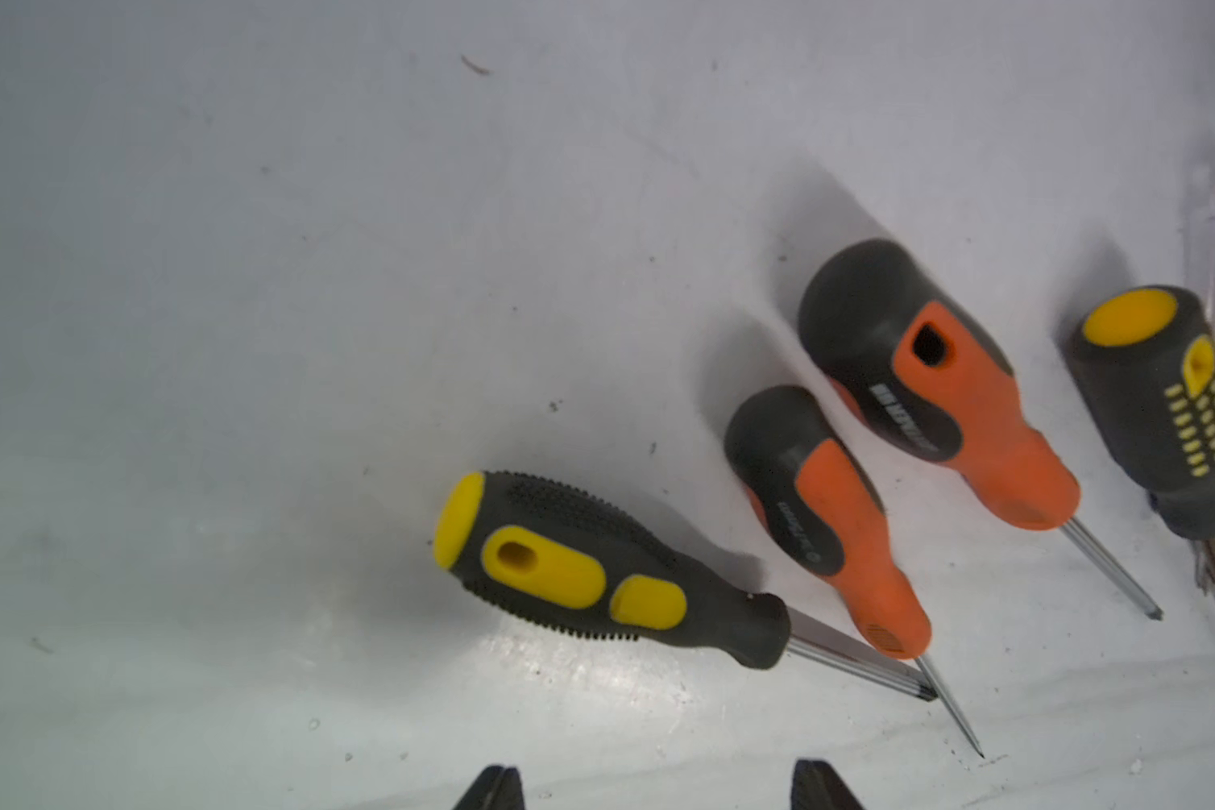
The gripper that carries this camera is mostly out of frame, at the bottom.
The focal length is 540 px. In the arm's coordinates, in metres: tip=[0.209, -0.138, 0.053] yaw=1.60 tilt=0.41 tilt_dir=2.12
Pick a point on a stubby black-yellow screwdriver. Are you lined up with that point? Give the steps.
Stubby black-yellow screwdriver: at (1156, 392)
Where the gripper would land: (581, 654)
Error right in the image ~ 0.149 m
Error up in the image ~ 0.056 m
Image right, in the arm's axes = (cos(yaw), sin(yaw)) = (cos(1.60), sin(1.60)) = (-0.029, 1.000)
Image up, in the arm's axes = (-sin(yaw), cos(yaw)) = (-1.000, -0.029)
Move = error right * image right + error up * image up = 0.149 * (-0.029, 1.000) + 0.056 * (-1.000, -0.029) = (-0.060, 0.147) m
Goal = tip + move = (0.209, -0.138) + (-0.060, 0.147) = (0.149, 0.009) m
Distance to move = sqrt((-0.060)**2 + 0.147**2) = 0.159 m
Lined up (within 0.02 m)? 0.159 >= 0.02, so no
